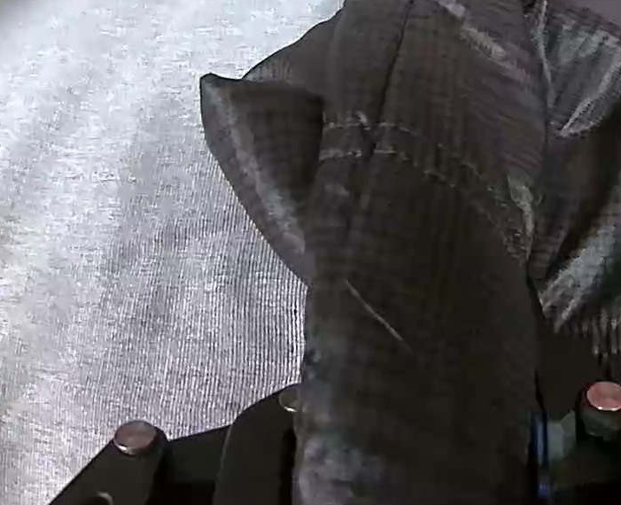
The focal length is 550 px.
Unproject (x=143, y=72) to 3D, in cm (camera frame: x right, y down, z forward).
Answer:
(-7.6, -7.3, 22.0)

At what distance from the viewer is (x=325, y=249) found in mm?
94

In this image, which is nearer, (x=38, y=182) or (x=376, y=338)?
(x=376, y=338)

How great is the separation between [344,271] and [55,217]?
14.8 cm

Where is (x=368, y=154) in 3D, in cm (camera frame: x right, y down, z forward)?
(1.0, -1.8, 9.7)

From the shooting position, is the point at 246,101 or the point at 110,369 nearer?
the point at 246,101

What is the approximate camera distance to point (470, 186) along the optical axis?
0.317 ft

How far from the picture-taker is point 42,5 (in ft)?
0.889

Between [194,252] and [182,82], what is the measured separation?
0.254 feet

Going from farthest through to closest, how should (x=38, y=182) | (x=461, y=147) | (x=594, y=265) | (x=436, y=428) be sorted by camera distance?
(x=38, y=182), (x=594, y=265), (x=461, y=147), (x=436, y=428)

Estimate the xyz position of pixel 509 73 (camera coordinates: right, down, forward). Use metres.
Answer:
(0.046, -0.042, 0.116)

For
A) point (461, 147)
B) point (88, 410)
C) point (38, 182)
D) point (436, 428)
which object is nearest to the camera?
point (436, 428)

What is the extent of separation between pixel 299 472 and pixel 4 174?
0.622ft

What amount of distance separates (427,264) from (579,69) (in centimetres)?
10.2

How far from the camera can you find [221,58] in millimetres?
217

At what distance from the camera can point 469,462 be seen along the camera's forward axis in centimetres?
7.5

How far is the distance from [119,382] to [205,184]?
75 millimetres

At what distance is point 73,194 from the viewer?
197mm

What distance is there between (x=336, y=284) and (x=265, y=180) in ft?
0.153

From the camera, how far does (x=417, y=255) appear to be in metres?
0.089

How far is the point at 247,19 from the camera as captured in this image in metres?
0.226

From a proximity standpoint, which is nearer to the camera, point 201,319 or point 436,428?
point 436,428

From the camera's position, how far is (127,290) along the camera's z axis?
17.8 centimetres
